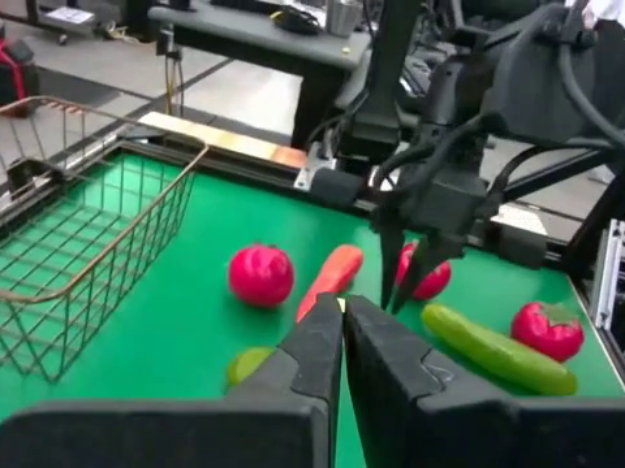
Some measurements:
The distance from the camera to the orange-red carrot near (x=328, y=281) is 0.47 meters.
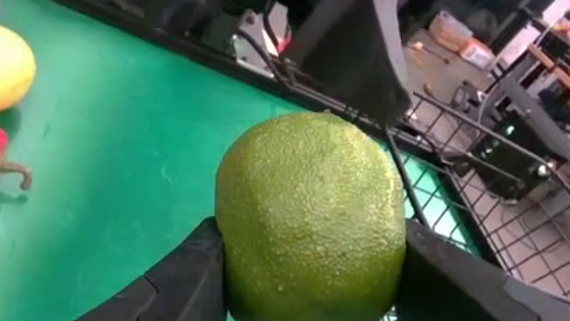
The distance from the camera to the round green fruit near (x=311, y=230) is 0.09 meters.
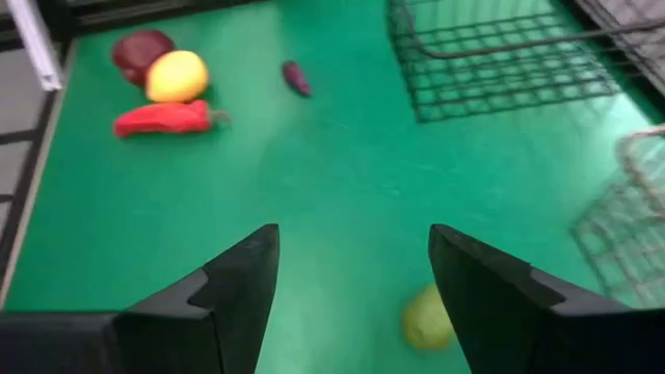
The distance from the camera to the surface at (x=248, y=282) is 0.07 meters.
